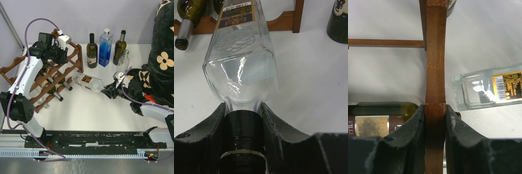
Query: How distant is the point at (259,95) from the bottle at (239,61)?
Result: ~3.4 centimetres
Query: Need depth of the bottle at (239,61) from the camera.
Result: Its depth is about 13.0 centimetres.
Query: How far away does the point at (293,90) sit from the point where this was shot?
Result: 29.3 centimetres or so.
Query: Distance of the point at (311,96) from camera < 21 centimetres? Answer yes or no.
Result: no
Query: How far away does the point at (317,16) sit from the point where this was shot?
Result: It's about 38.1 centimetres away.
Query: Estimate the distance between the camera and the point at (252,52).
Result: 13.2 centimetres from the camera.
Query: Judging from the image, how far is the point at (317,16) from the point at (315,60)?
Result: About 13.1 centimetres apart.
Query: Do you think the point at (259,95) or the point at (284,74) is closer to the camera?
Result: That would be the point at (259,95).
